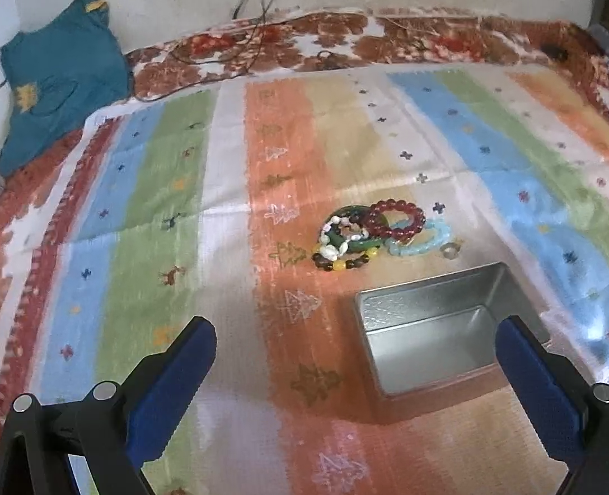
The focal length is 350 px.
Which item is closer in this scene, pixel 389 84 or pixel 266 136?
pixel 266 136

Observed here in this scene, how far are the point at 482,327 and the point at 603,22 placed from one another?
1.402m

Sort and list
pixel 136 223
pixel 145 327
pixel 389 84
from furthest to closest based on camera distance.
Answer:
pixel 389 84
pixel 136 223
pixel 145 327

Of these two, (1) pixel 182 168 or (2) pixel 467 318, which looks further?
(1) pixel 182 168

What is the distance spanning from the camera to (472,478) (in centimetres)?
19.9

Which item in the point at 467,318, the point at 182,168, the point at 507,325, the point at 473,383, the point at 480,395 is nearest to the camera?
the point at 507,325

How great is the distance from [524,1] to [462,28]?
356 mm

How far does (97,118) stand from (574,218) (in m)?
0.959

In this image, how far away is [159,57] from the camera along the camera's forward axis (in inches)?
31.88

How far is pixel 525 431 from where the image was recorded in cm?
21.5

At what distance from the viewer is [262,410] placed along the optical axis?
26.5 centimetres

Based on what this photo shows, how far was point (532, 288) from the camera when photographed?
0.998ft

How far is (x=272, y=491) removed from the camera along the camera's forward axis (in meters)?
0.217

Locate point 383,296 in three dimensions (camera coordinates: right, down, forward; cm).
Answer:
(6.3, 4.0, 27.2)

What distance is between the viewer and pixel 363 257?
0.372m

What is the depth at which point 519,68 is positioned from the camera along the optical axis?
0.718 meters

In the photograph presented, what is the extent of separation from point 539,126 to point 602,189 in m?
0.201

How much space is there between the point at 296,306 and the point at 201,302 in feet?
0.328

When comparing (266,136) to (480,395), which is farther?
(266,136)

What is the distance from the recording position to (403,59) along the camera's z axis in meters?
0.756

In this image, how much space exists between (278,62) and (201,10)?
0.371 m

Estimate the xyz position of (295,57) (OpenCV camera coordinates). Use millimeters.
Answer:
(-35, -472, 768)

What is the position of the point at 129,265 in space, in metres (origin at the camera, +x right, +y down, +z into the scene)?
(-0.218, 0.024, 0.387)
